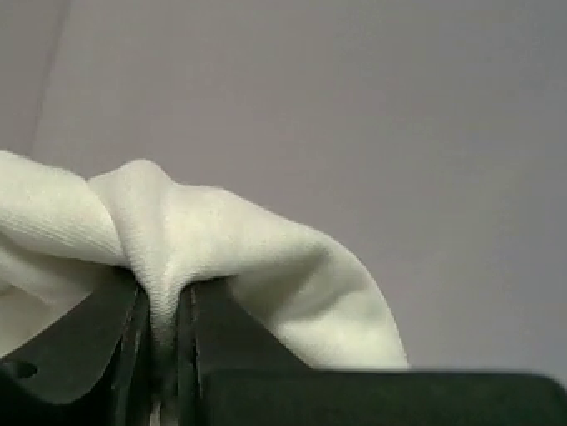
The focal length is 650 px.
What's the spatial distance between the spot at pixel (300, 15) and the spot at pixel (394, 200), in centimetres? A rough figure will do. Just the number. 9
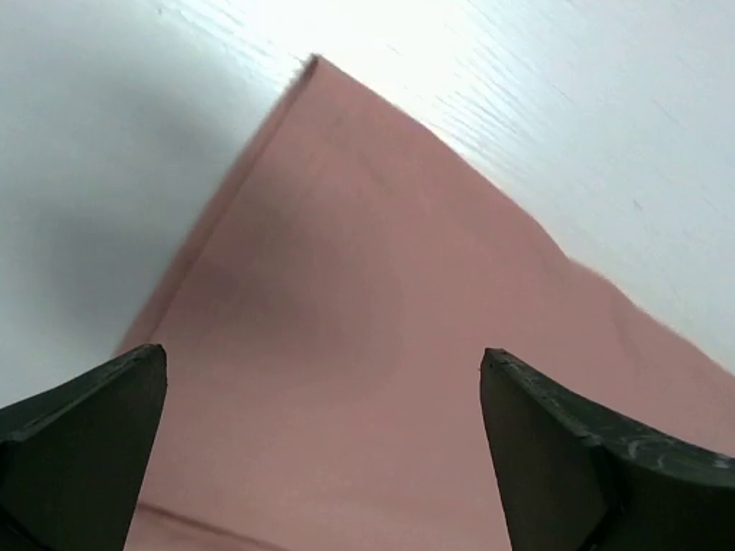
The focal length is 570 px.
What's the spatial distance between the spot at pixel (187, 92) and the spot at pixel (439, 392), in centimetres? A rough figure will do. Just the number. 19
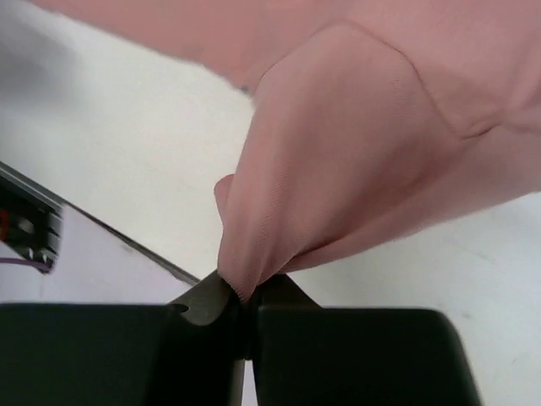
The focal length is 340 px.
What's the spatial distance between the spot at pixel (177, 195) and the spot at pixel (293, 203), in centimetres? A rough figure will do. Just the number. 21
